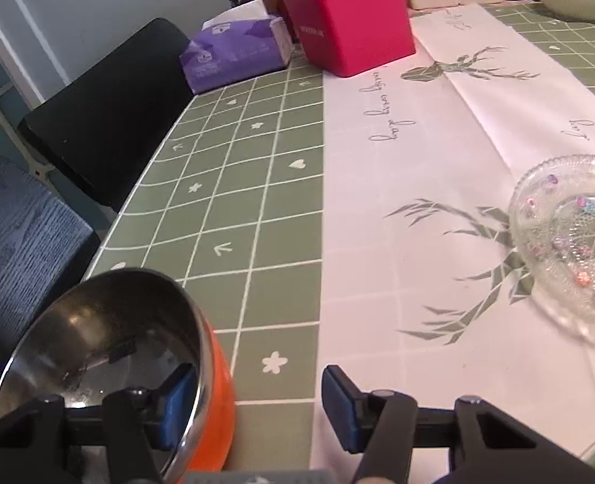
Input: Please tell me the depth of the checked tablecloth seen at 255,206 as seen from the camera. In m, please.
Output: 0.311m.
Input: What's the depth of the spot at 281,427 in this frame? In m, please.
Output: 0.177m.
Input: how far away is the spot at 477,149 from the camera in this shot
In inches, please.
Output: 11.2in.
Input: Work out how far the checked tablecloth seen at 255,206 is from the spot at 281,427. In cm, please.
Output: 17.9cm.
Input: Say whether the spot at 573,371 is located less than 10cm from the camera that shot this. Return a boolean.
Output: False
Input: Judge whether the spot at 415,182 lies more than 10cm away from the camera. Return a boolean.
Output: True
